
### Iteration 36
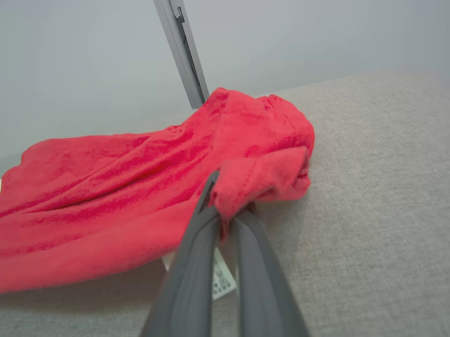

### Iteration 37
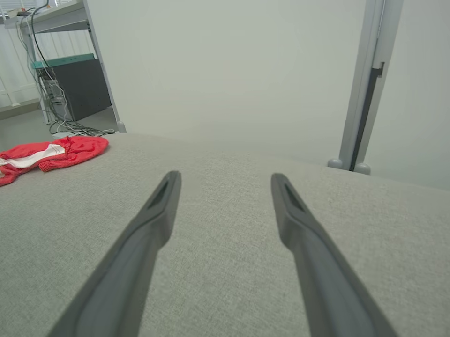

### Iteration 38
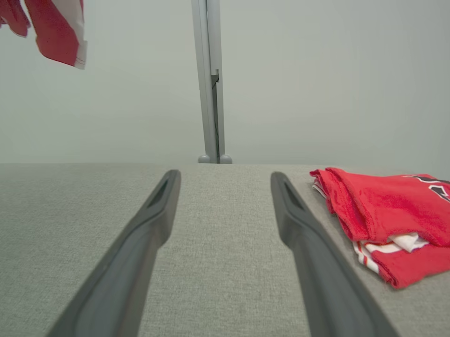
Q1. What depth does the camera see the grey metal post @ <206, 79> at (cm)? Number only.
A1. 62.4

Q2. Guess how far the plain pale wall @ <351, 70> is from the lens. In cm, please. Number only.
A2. 56.0

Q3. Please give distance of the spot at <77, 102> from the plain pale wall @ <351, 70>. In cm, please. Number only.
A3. 78.7

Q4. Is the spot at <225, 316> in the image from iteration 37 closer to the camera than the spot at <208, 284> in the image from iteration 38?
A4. Yep

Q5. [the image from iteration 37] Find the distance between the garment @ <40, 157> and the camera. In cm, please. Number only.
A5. 45.0

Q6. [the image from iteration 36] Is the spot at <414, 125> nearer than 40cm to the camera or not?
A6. Yep

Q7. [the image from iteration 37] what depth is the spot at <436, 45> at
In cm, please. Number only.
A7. 42.7

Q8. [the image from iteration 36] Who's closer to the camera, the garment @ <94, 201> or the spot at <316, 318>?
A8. spot at <316, 318>

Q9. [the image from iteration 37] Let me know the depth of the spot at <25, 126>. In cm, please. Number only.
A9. 198.7

